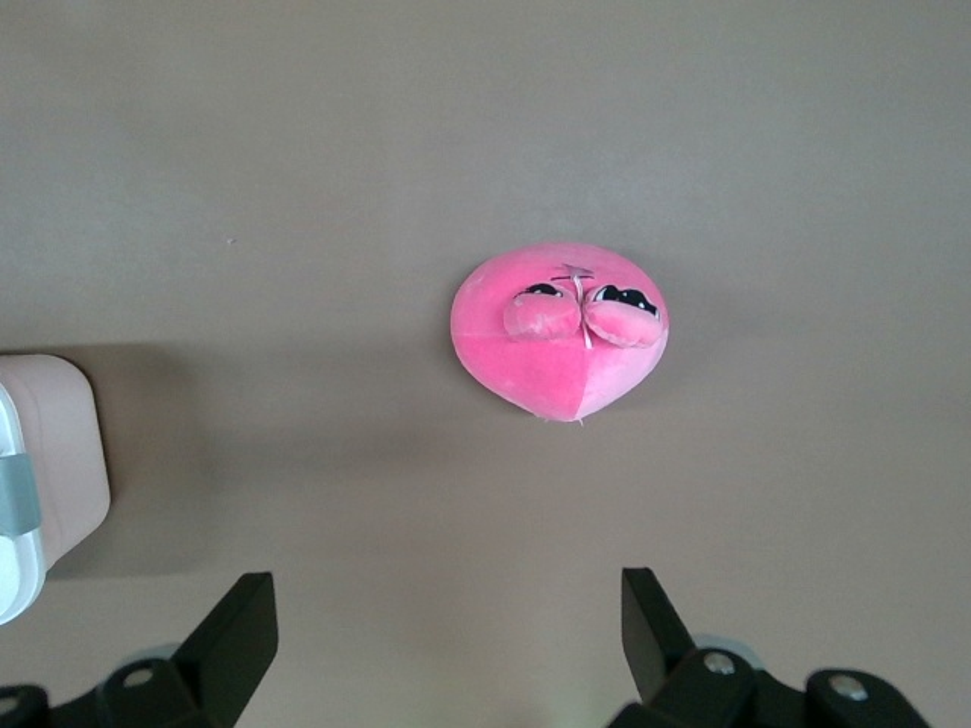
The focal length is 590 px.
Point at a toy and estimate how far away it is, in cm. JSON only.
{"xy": [557, 322], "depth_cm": 38.8}
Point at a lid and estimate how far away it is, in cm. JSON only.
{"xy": [28, 569], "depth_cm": 47.6}
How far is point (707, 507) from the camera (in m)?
0.615
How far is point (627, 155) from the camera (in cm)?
55.1
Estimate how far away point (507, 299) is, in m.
0.454
